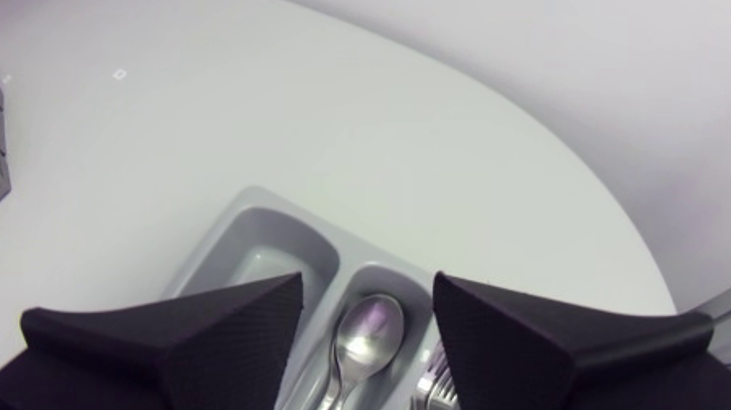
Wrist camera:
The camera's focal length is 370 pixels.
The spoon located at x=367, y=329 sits 23.7 cm from the camera.
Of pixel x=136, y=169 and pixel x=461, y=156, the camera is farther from pixel x=461, y=156.
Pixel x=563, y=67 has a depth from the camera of 40.4 cm.
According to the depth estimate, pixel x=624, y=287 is 31.8 cm from the camera.
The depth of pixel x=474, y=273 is 30.2 cm.
